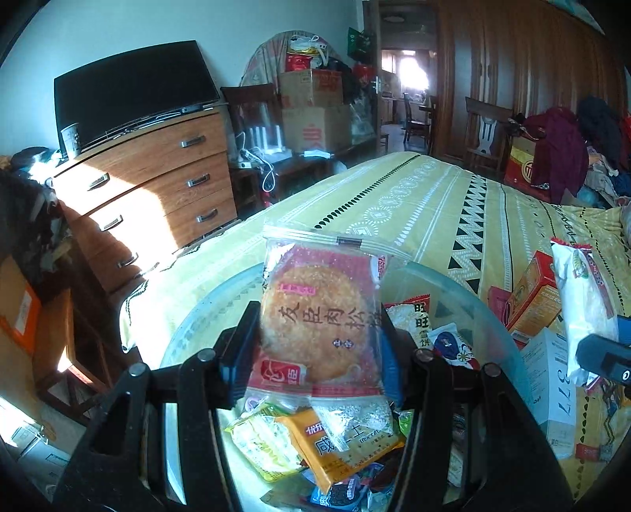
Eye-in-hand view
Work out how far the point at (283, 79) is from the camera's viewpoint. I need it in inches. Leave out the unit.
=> 53.7
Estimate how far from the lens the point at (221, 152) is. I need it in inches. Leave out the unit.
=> 38.8
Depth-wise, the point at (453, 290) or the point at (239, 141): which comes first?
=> point at (453, 290)
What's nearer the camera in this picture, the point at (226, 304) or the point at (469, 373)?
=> point at (469, 373)
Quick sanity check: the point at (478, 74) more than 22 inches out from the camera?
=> Yes.
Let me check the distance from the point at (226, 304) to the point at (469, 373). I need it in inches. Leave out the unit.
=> 8.7
